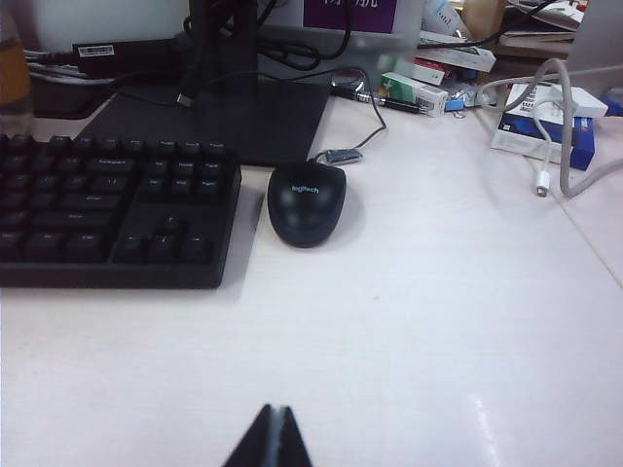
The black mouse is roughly 2.3 in across.
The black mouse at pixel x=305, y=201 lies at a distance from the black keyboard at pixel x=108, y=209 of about 5.3 in.
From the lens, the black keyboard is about 11.7 in away.
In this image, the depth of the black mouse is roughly 12.8 in.
